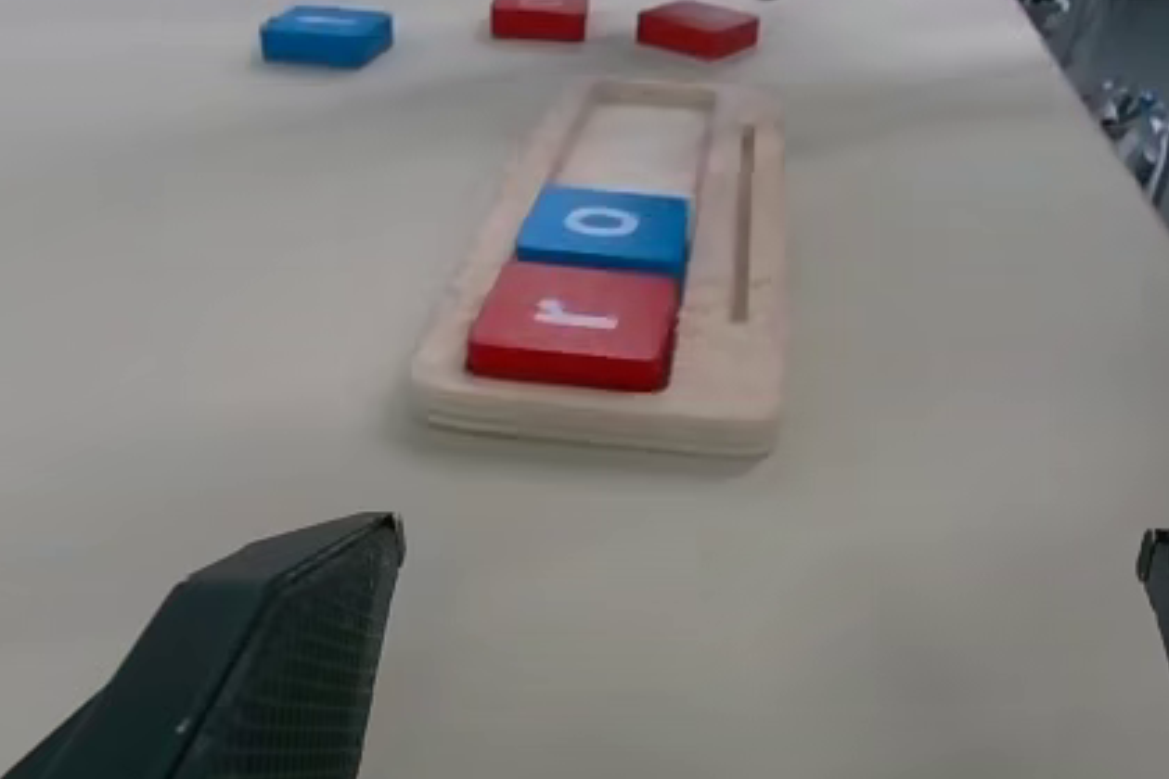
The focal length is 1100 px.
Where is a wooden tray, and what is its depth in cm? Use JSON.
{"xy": [705, 143], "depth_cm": 25.3}
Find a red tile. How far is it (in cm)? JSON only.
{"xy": [558, 324], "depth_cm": 16.8}
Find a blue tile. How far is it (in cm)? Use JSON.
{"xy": [580, 226], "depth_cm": 19.7}
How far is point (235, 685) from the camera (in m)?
0.067
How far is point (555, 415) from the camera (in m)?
0.160
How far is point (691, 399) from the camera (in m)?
0.162
